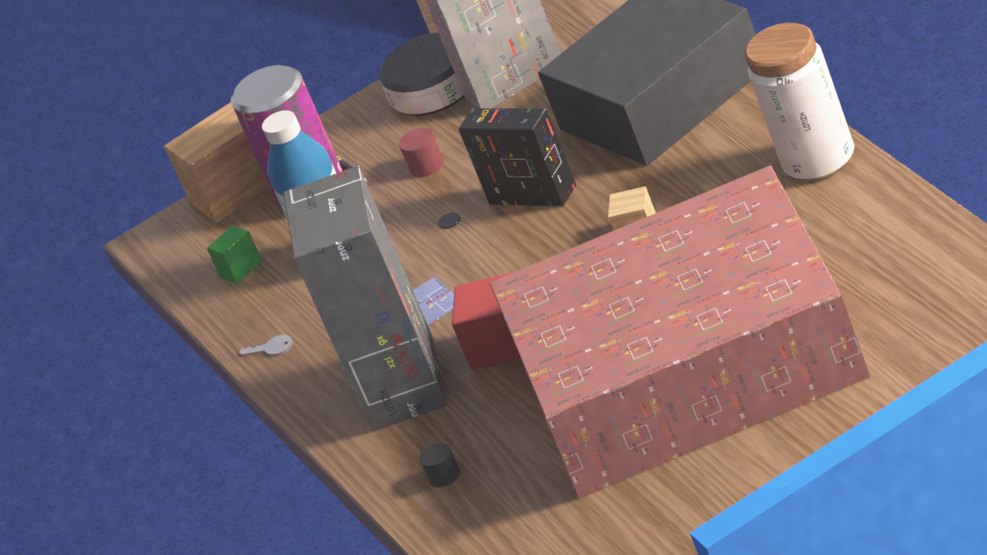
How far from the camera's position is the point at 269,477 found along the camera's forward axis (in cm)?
495.5

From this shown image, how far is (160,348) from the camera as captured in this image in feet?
17.16

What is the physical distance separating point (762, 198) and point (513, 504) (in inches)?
12.65

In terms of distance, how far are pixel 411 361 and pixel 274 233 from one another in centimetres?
34.9

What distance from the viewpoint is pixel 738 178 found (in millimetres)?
3598

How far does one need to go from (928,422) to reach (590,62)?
4.080 feet

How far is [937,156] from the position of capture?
5.02 m

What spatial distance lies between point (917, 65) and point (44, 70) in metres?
1.31

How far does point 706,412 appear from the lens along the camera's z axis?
331.6cm

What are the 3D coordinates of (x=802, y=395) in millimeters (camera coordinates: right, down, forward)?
(242, 93, 3329)

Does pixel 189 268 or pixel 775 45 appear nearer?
pixel 775 45

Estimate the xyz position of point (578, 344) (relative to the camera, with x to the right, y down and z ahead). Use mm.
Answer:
(67, 53, 3342)

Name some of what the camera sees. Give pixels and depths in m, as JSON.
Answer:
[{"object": "box", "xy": [679, 330], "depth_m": 3.315}]

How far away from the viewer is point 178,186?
5500 millimetres

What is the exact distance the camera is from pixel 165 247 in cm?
379.9

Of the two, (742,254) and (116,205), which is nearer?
(742,254)

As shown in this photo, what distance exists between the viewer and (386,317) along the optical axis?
3424 mm

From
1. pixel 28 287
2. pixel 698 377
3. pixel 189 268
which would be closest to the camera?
pixel 698 377
